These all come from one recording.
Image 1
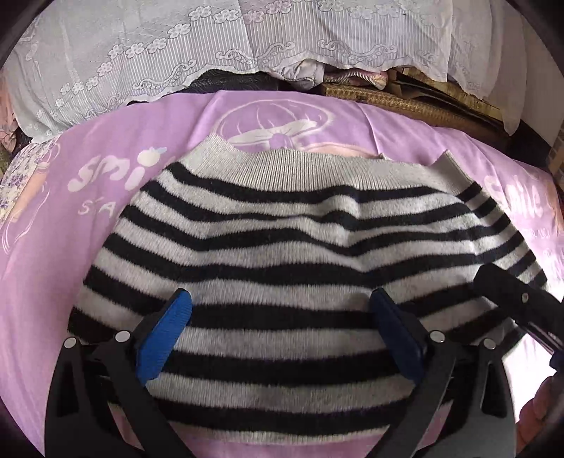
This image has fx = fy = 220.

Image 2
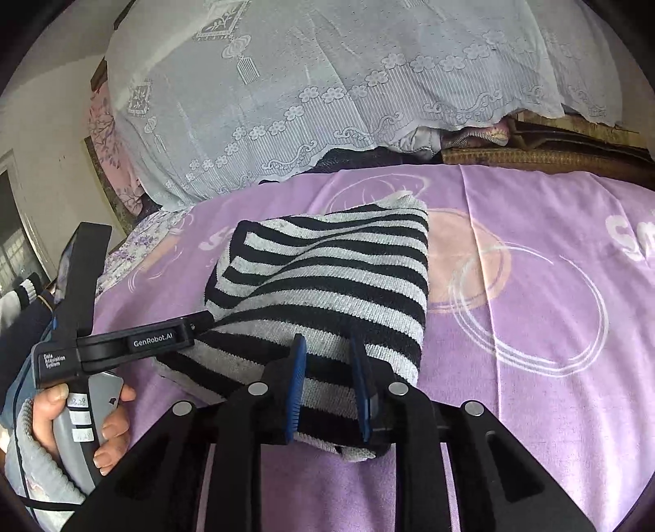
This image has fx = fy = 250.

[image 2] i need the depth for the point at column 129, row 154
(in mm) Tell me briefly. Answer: Depth: 716 millimeters.
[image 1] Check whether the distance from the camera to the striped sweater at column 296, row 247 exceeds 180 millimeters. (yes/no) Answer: No
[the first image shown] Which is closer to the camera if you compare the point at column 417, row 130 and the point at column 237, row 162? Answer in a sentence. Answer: The point at column 237, row 162 is closer.
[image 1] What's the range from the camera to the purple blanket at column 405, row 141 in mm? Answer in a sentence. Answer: It's roughly 235 millimeters from the lens.
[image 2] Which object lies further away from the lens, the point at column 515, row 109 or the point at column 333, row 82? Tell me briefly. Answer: Looks like the point at column 333, row 82.
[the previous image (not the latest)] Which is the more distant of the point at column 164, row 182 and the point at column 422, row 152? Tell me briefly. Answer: The point at column 422, row 152.
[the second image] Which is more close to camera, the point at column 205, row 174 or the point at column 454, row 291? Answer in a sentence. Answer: The point at column 454, row 291 is closer to the camera.
